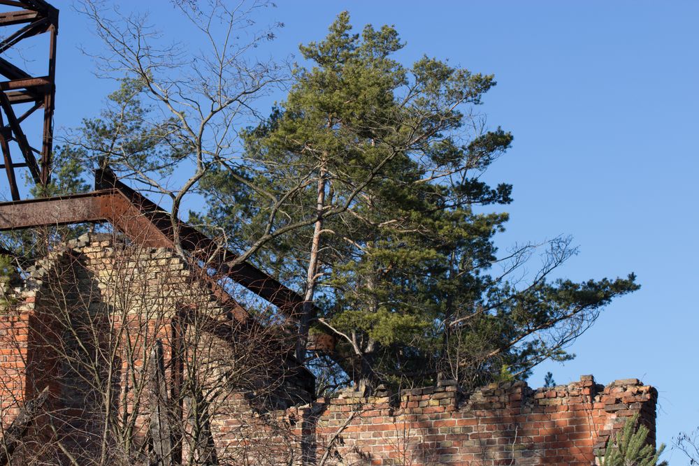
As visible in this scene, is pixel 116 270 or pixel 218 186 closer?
pixel 116 270

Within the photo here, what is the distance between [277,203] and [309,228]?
1322 cm

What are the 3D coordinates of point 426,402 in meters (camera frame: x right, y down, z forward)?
(0.91, 2.01, 20.74)

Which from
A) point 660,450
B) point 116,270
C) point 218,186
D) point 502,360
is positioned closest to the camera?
point 660,450

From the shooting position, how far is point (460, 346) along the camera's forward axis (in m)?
36.7

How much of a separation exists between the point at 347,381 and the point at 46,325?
748 inches

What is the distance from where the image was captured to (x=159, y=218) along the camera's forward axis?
1025 inches

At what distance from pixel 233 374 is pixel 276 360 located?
4944mm

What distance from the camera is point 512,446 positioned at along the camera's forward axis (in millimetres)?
19699

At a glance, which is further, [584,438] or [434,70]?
[434,70]

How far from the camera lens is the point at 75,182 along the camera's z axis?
38.5 metres

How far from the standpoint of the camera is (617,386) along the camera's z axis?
765 inches

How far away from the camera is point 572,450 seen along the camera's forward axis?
1923cm

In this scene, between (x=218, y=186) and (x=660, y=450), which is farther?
(x=218, y=186)

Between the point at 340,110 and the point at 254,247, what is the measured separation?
27.8ft

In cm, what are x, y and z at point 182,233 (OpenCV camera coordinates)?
(-253, 1, 2640)

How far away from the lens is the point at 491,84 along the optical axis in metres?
40.8

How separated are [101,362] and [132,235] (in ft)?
9.43

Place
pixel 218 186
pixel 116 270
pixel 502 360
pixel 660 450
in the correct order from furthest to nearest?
pixel 218 186 > pixel 502 360 > pixel 116 270 > pixel 660 450

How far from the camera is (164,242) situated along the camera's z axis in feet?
82.4

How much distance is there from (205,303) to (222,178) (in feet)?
81.0

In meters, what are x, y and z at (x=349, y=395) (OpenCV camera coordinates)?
(0.00, 2.02, 21.73)

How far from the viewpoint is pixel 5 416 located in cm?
2207
